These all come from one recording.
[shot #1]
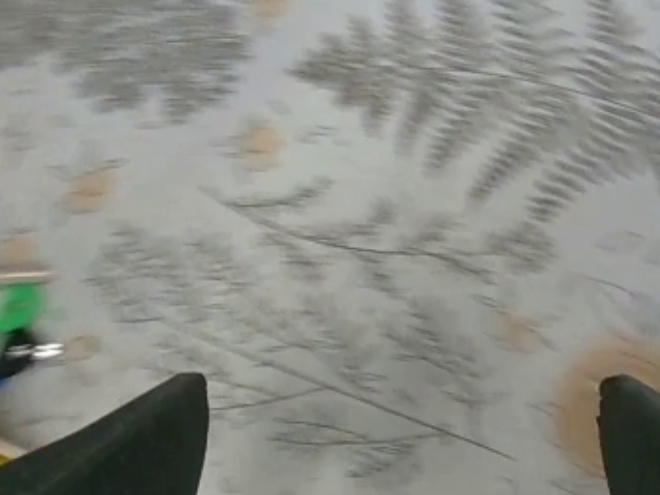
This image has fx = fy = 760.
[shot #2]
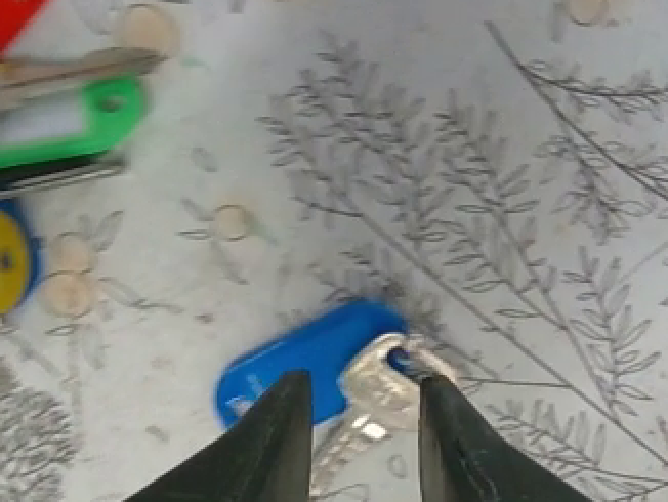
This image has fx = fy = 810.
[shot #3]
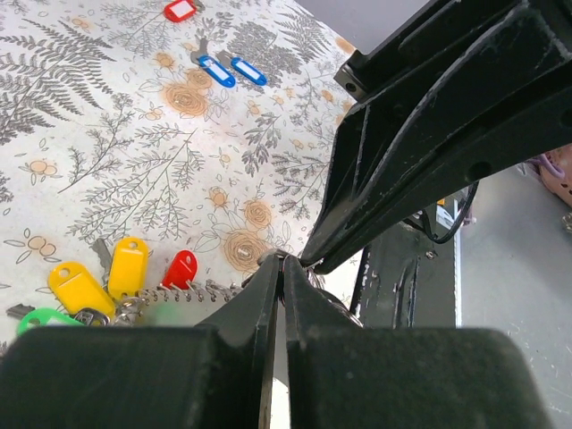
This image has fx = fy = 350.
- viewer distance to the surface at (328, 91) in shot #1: 27.4 cm
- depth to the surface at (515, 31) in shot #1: 27.0 cm
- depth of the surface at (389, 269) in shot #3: 36.0 cm
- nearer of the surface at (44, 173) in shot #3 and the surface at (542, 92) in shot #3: The surface at (542, 92) in shot #3
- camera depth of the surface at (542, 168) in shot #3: 71.2 cm
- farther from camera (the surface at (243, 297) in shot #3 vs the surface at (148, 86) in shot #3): The surface at (148, 86) in shot #3
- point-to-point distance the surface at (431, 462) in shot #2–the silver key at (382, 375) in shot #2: 5.9 cm
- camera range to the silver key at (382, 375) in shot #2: 18.2 cm
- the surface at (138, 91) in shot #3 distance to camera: 32.3 cm
